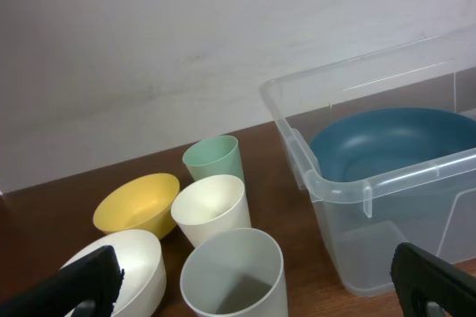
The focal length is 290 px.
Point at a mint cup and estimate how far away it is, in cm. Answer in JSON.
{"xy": [214, 162], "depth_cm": 34.0}
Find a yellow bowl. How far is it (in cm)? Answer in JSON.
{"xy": [133, 208], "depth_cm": 43.0}
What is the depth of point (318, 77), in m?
0.400
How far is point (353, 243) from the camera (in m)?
0.204
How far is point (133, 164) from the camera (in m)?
0.606
